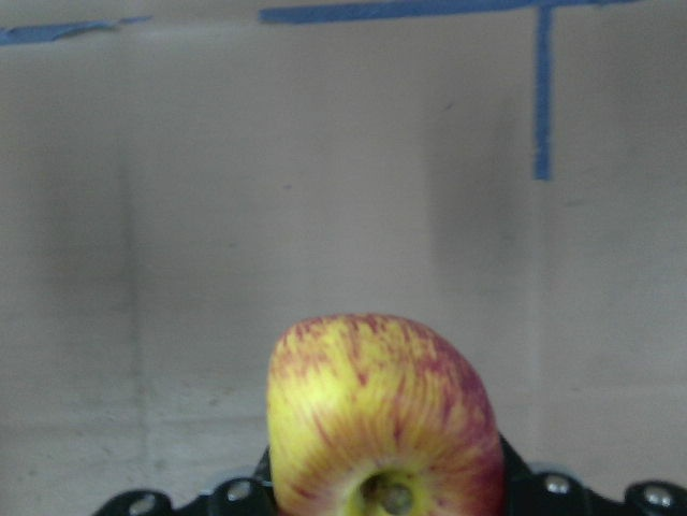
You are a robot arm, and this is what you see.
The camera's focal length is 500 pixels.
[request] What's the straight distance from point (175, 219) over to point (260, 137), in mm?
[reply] 73 millimetres
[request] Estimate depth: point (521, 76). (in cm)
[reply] 29.9 centimetres
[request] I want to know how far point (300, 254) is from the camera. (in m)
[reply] 0.309 metres
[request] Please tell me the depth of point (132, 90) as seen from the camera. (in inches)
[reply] 11.8 inches
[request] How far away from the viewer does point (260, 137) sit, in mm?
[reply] 302 millimetres
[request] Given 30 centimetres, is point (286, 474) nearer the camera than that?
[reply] Yes
